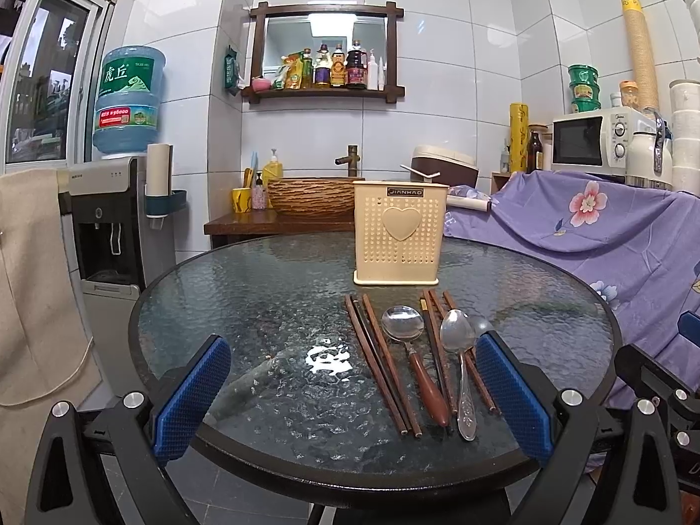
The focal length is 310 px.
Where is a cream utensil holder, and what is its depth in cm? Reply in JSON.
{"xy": [397, 216], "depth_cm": 44.2}
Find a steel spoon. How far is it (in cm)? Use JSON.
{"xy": [458, 335], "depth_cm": 28.4}
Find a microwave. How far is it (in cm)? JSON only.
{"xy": [591, 142], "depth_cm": 83.5}
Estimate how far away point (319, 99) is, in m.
1.355
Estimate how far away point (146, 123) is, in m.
0.812
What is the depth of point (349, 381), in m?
0.248
